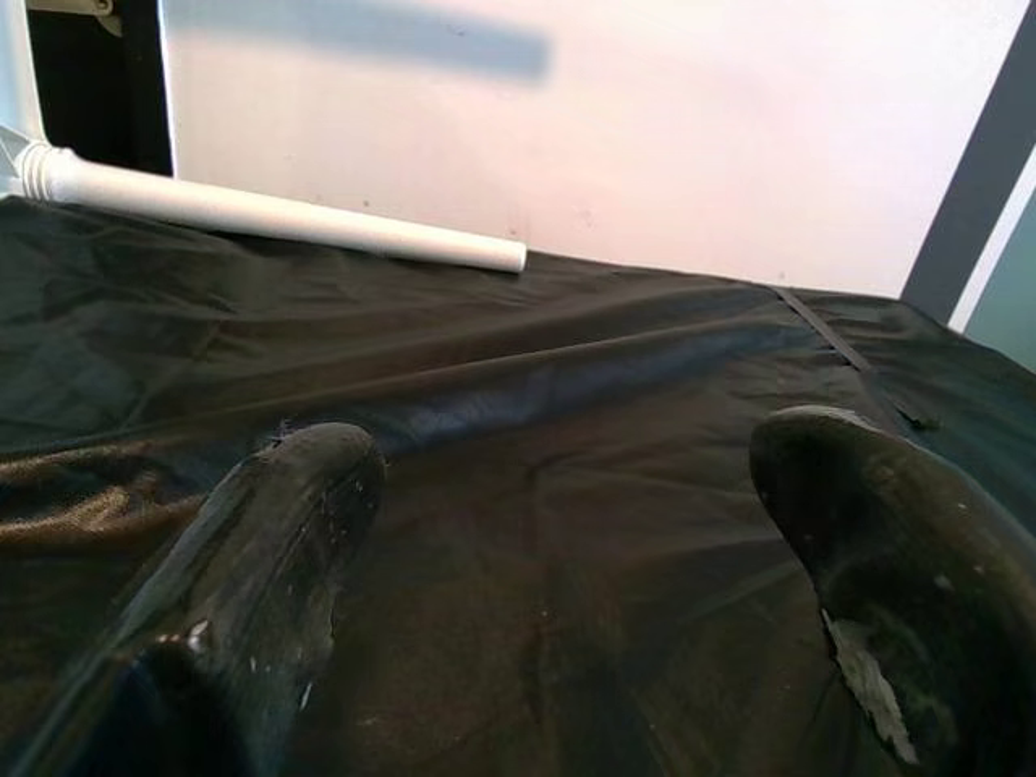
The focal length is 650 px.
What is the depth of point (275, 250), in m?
0.518
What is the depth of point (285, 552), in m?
0.066
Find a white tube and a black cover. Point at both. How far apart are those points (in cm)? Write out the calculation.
White tube: pixel (55, 177), depth ≈ 50.5 cm
Black cover: pixel (577, 598), depth ≈ 20.5 cm
Gap across the image ≈ 44.1 cm
Depth gap = 50.5 − 20.5 = 30.0 cm
Distance = √(gap across the image² + depth gap²) = √(44.1² + 30.0²) = 53.3 cm
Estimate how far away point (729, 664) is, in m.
0.188
